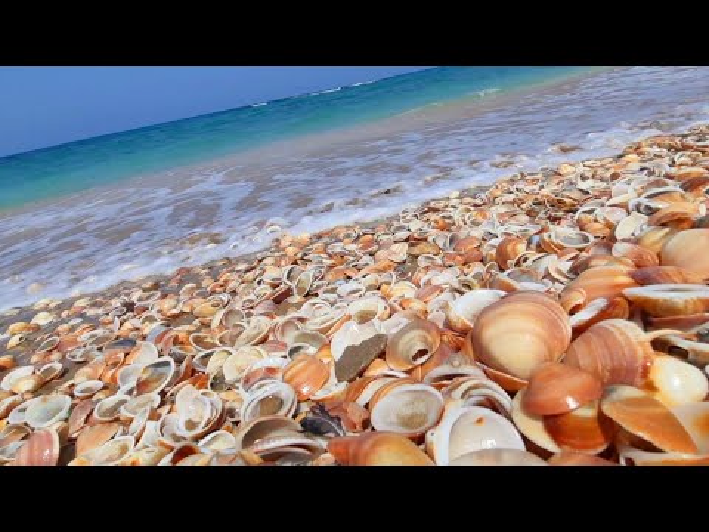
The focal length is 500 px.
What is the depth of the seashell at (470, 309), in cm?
38.1
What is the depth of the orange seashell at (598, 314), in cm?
31.1
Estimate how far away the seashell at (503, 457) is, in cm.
22.6
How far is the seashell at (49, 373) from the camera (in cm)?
52.2
